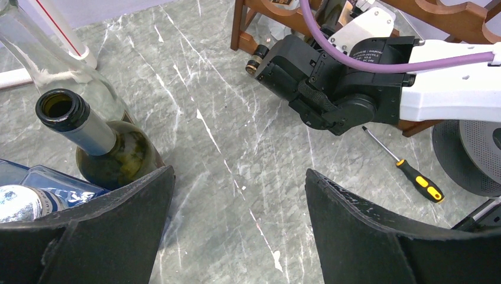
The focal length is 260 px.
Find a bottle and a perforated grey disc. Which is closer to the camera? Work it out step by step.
Bottle: at (56, 71), depth ≈ 25.9 cm
Perforated grey disc: at (461, 170), depth ≈ 53.2 cm
Compare the depths: 25.9 < 53.2
Closer: bottle
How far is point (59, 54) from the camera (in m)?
0.256
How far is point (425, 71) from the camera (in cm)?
22.1
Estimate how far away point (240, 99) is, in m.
0.518
